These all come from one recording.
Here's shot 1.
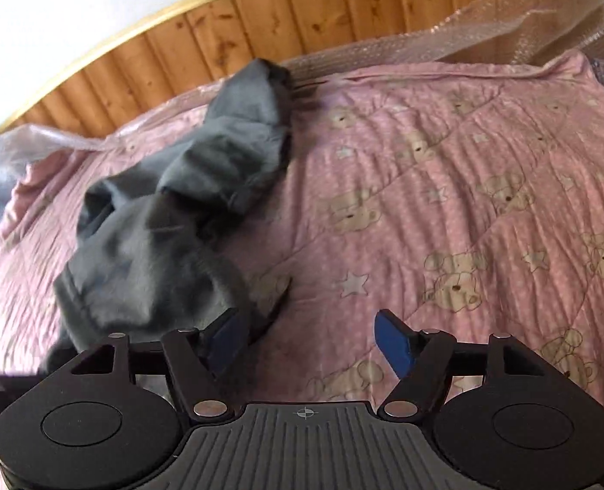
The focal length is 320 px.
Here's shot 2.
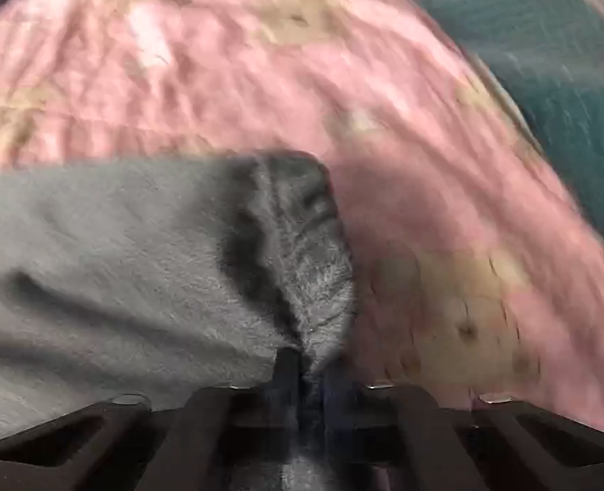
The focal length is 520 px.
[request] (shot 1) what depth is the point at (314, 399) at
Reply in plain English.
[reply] Seen from the camera, the point at (314, 399) lies at a depth of 9 inches.
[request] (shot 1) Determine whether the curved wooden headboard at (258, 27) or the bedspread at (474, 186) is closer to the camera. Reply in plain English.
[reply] From the camera's viewpoint, the closer of the curved wooden headboard at (258, 27) and the bedspread at (474, 186) is the bedspread.
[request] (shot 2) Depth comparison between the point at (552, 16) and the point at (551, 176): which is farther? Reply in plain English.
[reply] Between the point at (552, 16) and the point at (551, 176), the object deeper in the scene is the point at (552, 16).
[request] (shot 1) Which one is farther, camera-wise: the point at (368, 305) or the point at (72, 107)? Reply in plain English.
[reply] Seen from the camera, of the point at (368, 305) and the point at (72, 107) the further one is the point at (72, 107).
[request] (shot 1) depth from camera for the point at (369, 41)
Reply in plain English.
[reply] The distance from the camera to the point at (369, 41) is 18 inches.
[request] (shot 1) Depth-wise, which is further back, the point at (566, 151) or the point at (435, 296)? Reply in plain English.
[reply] Comparing the point at (566, 151) with the point at (435, 296), the object at greater depth is the point at (566, 151).
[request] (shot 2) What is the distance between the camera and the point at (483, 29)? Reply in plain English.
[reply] Measured from the camera, the point at (483, 29) is 12 inches away.
